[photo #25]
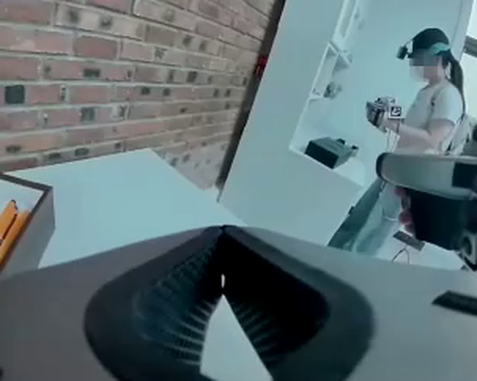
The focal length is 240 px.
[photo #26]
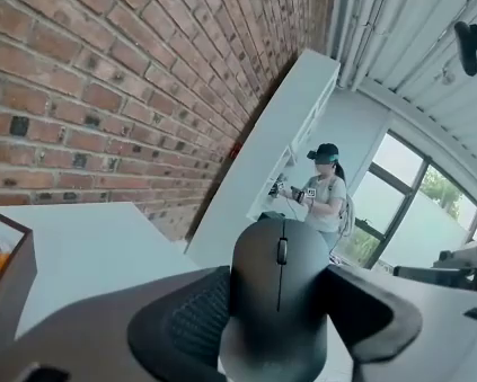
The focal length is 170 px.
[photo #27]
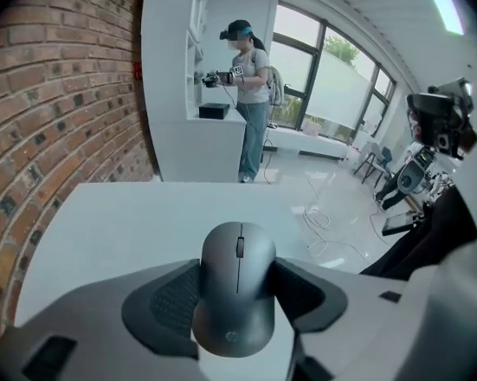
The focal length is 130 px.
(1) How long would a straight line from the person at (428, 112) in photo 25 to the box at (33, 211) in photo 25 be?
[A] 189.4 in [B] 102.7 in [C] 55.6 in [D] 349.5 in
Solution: C
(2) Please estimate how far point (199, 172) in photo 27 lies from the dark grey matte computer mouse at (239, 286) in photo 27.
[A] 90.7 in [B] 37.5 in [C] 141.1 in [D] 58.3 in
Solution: B
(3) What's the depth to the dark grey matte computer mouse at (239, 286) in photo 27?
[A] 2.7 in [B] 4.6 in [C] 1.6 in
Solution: A
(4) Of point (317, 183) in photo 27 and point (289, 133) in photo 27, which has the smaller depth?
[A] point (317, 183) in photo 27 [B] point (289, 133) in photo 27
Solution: A
